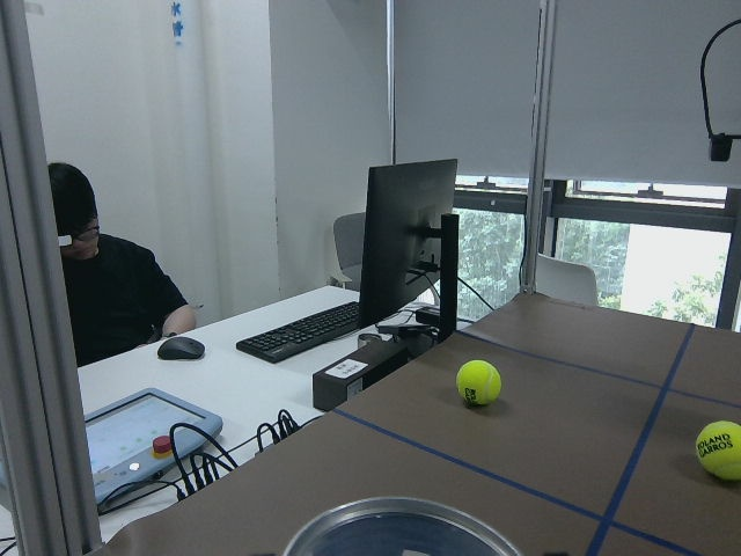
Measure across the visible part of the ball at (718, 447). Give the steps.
Real size: about 6.7 cm
Edges: (718, 422), (718, 476)
Size in pixels = 476 - 422 = 54 px
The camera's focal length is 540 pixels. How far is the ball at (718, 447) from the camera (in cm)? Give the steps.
Depth = focal length * real size / size in pixels = 540 * 6.7 / 54 = 67.0 cm
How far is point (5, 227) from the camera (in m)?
0.410
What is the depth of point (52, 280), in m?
0.441
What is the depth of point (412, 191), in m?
1.150
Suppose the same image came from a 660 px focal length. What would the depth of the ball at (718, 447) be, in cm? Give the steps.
Depth = focal length * real size / size in pixels = 660 * 6.7 / 54 = 81.9 cm
